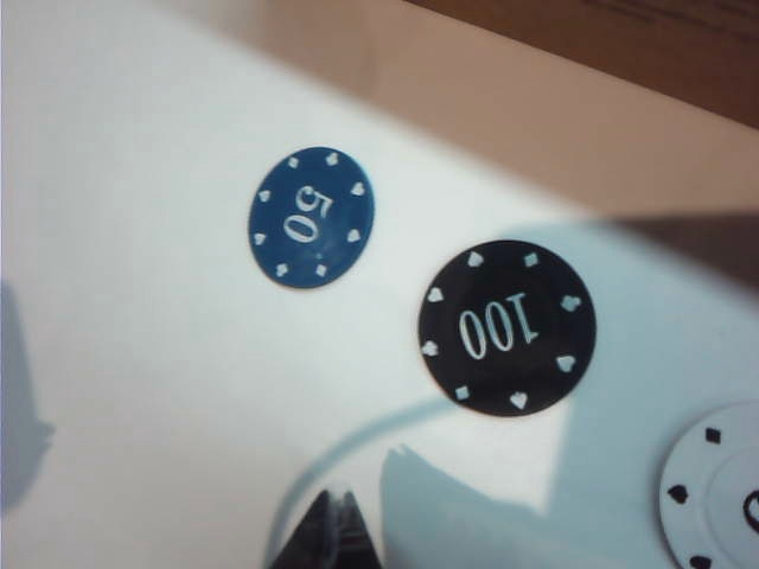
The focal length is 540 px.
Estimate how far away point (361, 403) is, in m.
0.132
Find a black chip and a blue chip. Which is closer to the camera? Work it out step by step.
Black chip: pixel (506, 319), depth ≈ 11.9 cm
Blue chip: pixel (312, 212), depth ≈ 14.5 cm
Compare the depths: 11.9 < 14.5
Answer: black chip
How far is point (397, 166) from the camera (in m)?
0.137
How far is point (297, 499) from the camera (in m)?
0.136
